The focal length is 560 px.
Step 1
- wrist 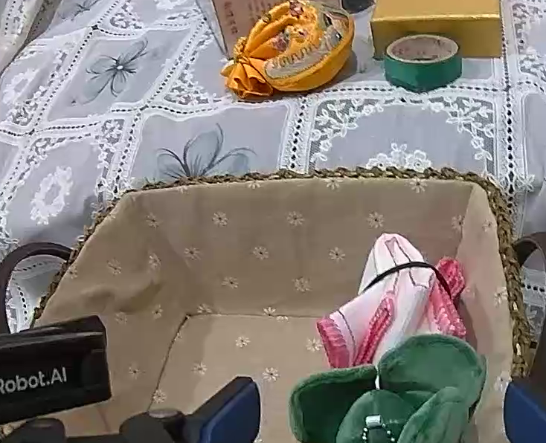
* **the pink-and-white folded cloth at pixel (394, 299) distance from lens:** 25.9 centimetres
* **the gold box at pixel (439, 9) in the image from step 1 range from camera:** 33.5 centimetres
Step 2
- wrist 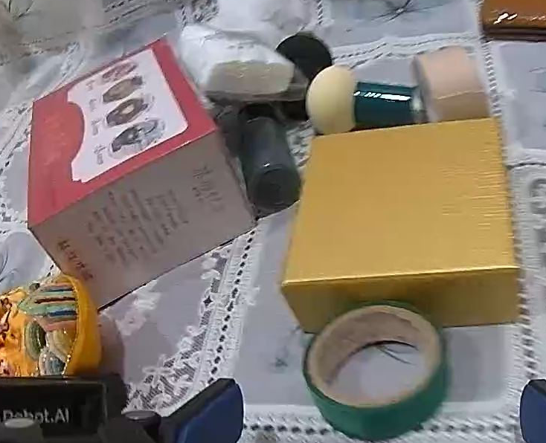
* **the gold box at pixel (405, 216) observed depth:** 20.2 centimetres
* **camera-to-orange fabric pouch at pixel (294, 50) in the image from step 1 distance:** 33.0 centimetres
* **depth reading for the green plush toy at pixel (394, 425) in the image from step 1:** 20.9 centimetres
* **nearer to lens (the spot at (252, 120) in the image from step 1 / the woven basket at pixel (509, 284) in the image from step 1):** the woven basket at pixel (509, 284) in the image from step 1
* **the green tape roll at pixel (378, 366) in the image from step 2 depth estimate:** 19.4 centimetres
